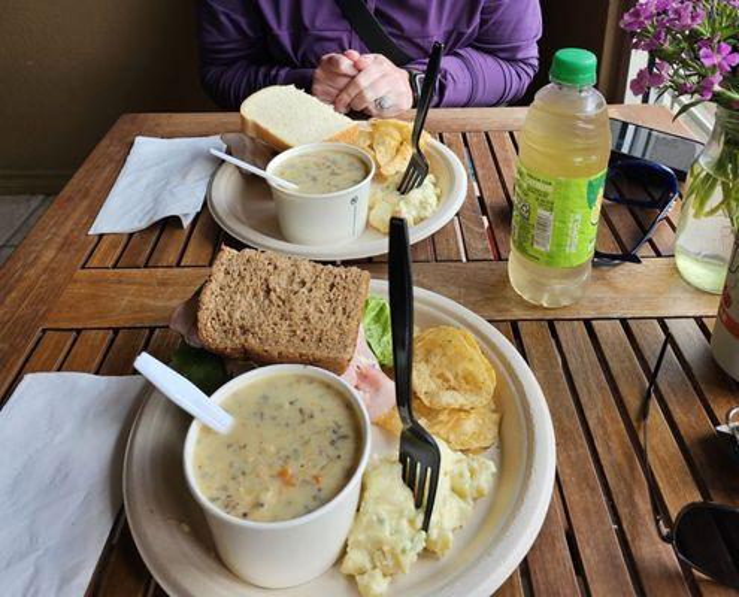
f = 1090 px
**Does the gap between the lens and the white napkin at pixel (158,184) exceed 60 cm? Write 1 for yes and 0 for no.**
1

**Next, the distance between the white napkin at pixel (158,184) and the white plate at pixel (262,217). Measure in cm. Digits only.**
10.3

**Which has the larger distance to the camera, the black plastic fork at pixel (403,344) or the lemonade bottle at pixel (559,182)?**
lemonade bottle

